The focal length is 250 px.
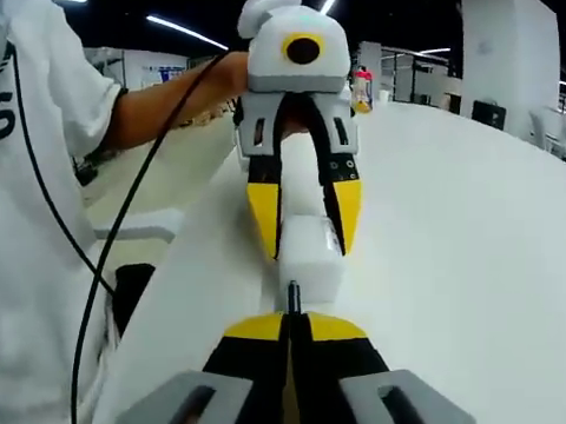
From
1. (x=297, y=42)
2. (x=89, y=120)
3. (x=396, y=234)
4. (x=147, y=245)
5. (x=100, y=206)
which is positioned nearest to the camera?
(x=297, y=42)

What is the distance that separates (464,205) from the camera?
9.38 inches

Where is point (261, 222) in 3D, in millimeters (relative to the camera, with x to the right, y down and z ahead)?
(-14, 7, 162)

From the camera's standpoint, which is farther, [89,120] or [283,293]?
[89,120]

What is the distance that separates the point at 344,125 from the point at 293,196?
112 mm

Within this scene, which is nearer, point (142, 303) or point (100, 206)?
point (142, 303)

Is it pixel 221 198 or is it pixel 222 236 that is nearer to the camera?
pixel 222 236

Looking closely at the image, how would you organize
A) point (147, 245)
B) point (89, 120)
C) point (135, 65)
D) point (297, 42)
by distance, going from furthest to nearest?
1. point (135, 65)
2. point (147, 245)
3. point (89, 120)
4. point (297, 42)

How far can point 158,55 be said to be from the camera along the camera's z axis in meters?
4.701

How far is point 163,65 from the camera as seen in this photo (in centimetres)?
498.2

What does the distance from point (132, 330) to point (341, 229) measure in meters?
0.154

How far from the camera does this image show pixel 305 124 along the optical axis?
20.5 centimetres

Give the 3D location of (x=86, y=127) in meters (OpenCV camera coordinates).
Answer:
(-0.264, -0.110, 0.241)

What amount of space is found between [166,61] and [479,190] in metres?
6.936

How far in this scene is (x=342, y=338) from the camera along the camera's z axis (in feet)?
0.277

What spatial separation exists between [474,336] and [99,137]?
43.8 centimetres

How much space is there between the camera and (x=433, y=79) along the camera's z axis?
5.003m

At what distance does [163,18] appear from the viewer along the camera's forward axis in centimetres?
342.6

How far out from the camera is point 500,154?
453 mm

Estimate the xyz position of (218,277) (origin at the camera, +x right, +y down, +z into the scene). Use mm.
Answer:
(-46, 46, 168)

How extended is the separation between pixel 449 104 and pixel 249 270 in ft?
13.454

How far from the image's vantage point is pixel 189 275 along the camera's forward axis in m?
0.170

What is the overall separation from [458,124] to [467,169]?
72.4cm
